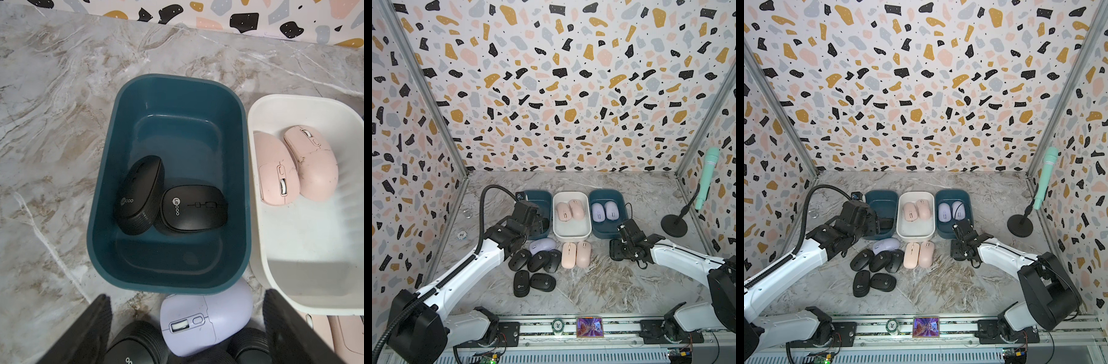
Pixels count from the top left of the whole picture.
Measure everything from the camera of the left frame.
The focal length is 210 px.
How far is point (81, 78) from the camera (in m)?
0.343
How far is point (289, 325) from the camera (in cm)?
7.2
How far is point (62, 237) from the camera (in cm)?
26.1
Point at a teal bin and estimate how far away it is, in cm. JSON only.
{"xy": [163, 87], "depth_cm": 28.3}
